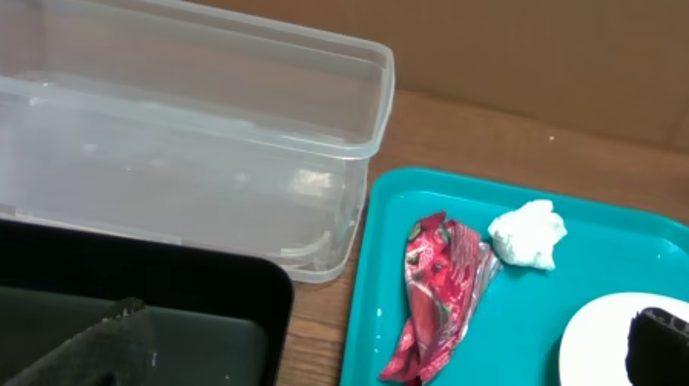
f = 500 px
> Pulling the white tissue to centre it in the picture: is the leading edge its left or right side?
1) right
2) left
2
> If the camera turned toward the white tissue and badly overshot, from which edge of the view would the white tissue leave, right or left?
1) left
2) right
1
